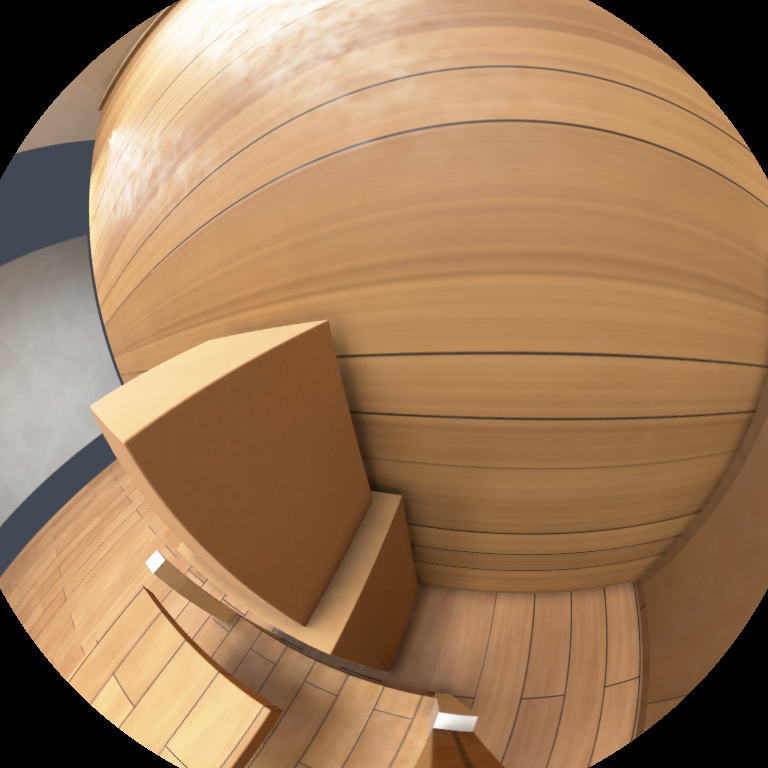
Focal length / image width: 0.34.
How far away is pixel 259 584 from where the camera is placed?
0.169 metres

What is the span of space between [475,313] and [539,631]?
32.27 inches

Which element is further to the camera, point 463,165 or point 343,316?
point 343,316

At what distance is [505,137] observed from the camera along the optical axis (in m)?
0.165

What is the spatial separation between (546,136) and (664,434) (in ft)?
1.396

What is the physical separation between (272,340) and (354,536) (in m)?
0.299

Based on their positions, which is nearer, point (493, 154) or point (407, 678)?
point (493, 154)

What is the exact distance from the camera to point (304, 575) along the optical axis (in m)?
0.230

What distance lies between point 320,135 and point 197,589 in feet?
2.533

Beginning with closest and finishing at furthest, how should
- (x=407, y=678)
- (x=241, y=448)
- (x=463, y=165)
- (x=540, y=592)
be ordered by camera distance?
(x=241, y=448) → (x=463, y=165) → (x=407, y=678) → (x=540, y=592)

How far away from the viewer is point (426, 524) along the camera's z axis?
46.6 cm

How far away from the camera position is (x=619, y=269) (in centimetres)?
18.4

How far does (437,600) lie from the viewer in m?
0.569

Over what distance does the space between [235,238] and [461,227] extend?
1.097ft

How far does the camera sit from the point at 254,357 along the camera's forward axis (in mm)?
190

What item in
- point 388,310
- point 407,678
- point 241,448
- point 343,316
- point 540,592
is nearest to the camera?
point 241,448

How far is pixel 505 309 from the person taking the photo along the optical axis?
256mm

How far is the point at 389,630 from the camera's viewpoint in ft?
1.222

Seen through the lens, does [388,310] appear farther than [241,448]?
Yes

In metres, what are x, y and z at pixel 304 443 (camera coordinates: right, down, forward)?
(-0.080, 0.060, 0.250)

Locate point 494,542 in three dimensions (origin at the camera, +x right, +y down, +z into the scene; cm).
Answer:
(22.4, 32.2, 43.3)

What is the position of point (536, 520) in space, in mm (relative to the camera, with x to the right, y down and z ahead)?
(275, 246, 373)

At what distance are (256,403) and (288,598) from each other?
0.212m
